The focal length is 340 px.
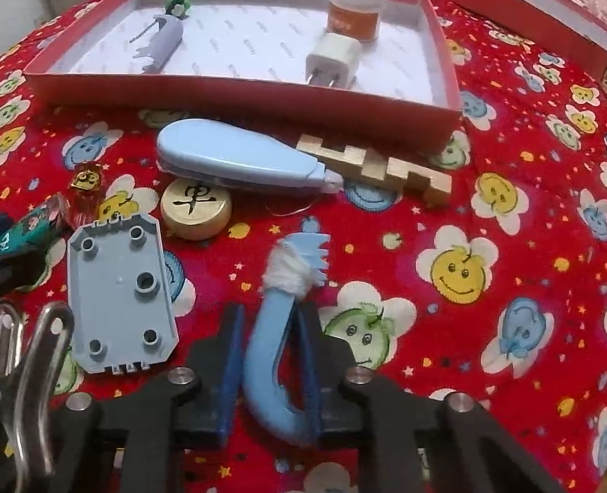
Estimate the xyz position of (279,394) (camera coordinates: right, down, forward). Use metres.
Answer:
(-0.007, 0.046, 0.097)

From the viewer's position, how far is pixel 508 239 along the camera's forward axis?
14.4 centimetres

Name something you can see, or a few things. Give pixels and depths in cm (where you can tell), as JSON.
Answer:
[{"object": "grey studded plate", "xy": [122, 296], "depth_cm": 12.2}, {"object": "red lid", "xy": [524, 6]}, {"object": "red tray", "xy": [239, 88], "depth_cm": 14.8}, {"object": "blue oval case", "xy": [239, 157], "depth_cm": 13.6}]

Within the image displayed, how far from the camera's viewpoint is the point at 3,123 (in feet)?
0.574

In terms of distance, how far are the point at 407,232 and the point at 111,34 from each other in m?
0.294

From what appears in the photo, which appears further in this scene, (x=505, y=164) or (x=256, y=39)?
(x=256, y=39)

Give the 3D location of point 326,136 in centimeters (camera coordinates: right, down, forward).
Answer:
(1.2, -5.5, 16.4)

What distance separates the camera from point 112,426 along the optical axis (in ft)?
0.196

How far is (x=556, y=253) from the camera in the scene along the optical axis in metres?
0.140

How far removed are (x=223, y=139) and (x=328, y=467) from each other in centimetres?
14.0

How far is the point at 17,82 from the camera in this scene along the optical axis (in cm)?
20.0

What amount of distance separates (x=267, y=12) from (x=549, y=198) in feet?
0.841

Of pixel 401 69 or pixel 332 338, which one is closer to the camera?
pixel 332 338

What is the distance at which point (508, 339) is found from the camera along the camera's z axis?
0.121m

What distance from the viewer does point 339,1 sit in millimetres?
190

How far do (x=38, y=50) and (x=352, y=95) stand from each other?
33.5 cm

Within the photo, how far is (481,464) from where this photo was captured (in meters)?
0.052

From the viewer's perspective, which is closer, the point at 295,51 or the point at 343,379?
the point at 343,379
